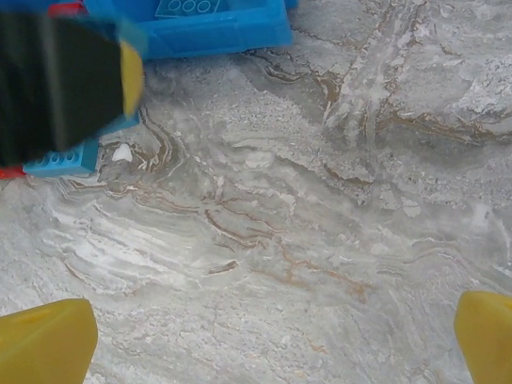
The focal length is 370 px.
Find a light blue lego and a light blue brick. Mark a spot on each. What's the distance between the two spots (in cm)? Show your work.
Light blue lego: at (78, 161), depth ≈ 32.9 cm
Light blue brick: at (177, 4), depth ≈ 35.5 cm
Offset across the image ≈ 17.4 cm
Depth offset = 35.5 - 32.9 = 2.6 cm
Straight-line distance = sqrt(offset across the image^2 + depth offset^2) = sqrt(17.4^2 + 2.6^2) = 17.6 cm
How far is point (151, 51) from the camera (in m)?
0.333
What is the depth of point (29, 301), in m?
0.316
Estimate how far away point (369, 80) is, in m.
0.309
